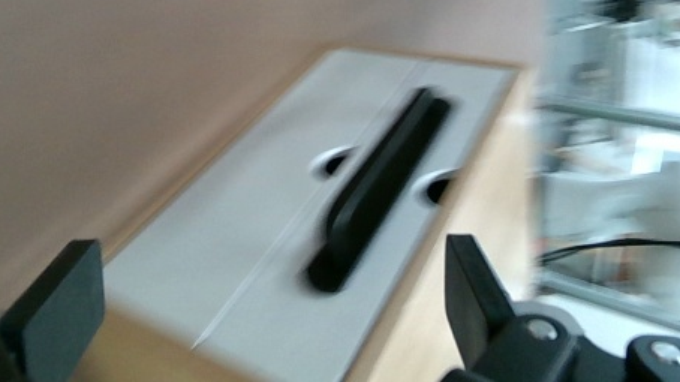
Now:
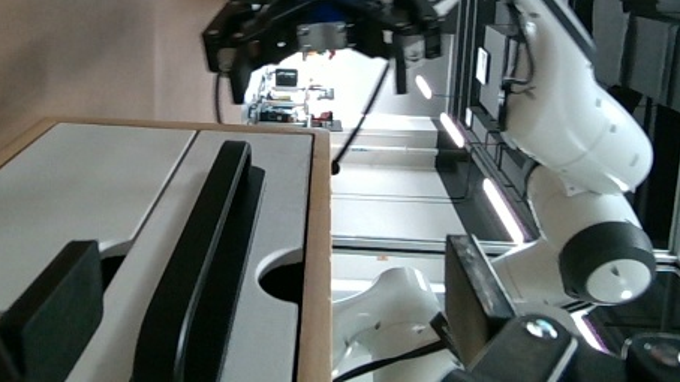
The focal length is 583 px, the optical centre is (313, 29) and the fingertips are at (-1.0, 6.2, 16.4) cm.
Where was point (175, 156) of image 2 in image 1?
[396, 83]
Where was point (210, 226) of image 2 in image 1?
[386, 151]
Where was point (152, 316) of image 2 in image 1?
[337, 201]
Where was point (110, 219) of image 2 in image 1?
[342, 130]
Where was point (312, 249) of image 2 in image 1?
[465, 171]
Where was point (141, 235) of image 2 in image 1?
[357, 144]
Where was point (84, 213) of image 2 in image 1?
[331, 123]
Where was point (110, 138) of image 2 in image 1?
[360, 65]
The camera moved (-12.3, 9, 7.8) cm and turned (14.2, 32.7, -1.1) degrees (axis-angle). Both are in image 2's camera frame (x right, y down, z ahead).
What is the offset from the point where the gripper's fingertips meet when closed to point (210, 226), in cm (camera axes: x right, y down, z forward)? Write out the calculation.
In image 1: (386, 151)
Lens distortion: small
Without the rotation = (386, 151) rotated by (-14.2, -32.7, 1.1) degrees = (17, 339)
Disparity in x = 17 - 210 = -193 px
Pixels from centre = 17 - 313 = -296 px
Depth = (focal length * move right - pixels from centre * move ahead) / disparity = (583 * (-12.3) - (-296) * 7.8) / (-193) = (-7170.9 - (-2308.8)) / (-193) = -4862.1 / (-193) = 25.2 cm
Right of the camera = (x - centre x) * depth / focal length = (210 - 313) * 25.2 / 583 = -4.5 cm
Down from the camera = (y - centre y) * depth / focal length = (226 - 29) * 25.2 / 583 = 8.5 cm
Offset = (right, down, depth) - fingertips = (-4.5, 8.5, 25.2) - (-1.0, 6.2, 16.4) = (-3.5, 2.3, 8.8) cm
If I closed now, would that point be between the fingertips? no
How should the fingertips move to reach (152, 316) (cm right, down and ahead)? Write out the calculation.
In image 1: (337, 201)
Lens distortion: small
Without the rotation = (337, 201) rotated by (-14.2, -32.7, 1.1) degrees = (-59, 423)
Disparity in x = -59 - 152 = -211 px
Pixels from centre = -59 - 313 = -372 px
Depth = (focal length * move right - pixels from centre * move ahead) / disparity = (583 * (-12.3) - (-372) * 7.8) / (-211) = (-7170.9 - (-2901.6)) / (-211) = -4269.3 / (-211) = 20.2 cm
Right of the camera ≈ -5.7 cm
Down from the camera ≈ 10.1 cm
Offset = (right, down, depth) - fingertips = (-5.7, 10.1, 20.2) - (-1.0, 6.2, 16.4) = (-4.7, 3.9, 3.8) cm
If I closed now, would that point be between the fingertips? no
